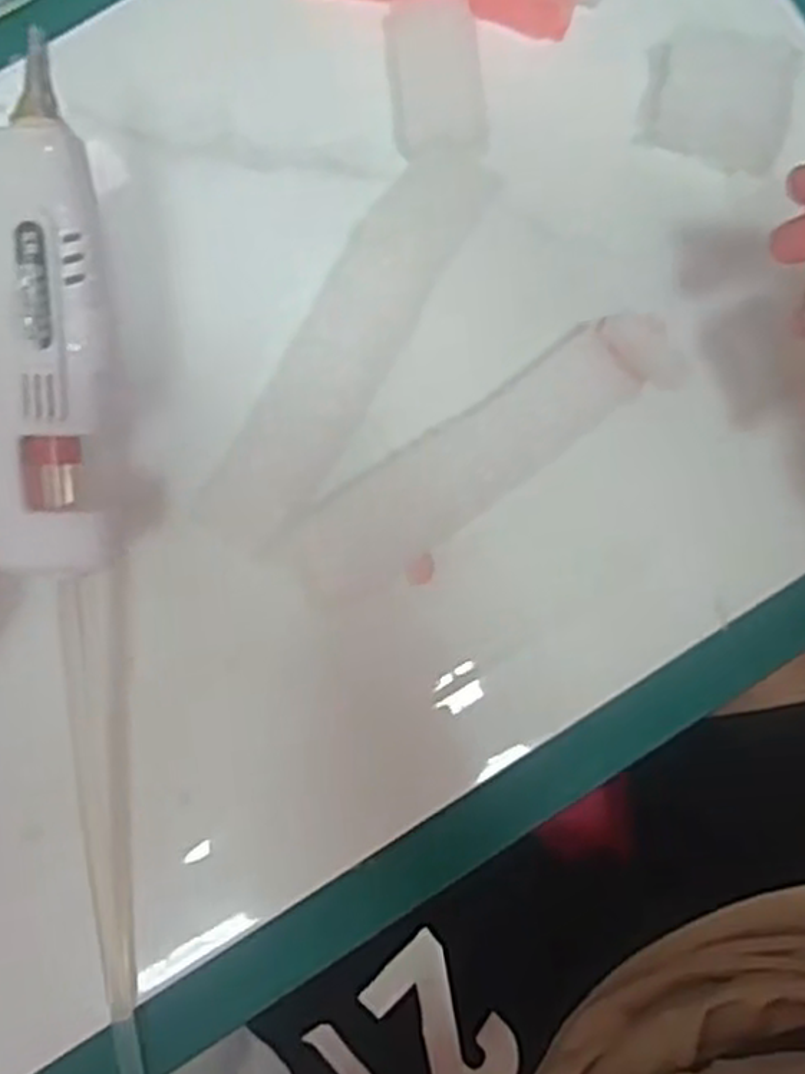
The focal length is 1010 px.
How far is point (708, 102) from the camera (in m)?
0.34
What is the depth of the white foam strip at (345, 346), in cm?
34.5
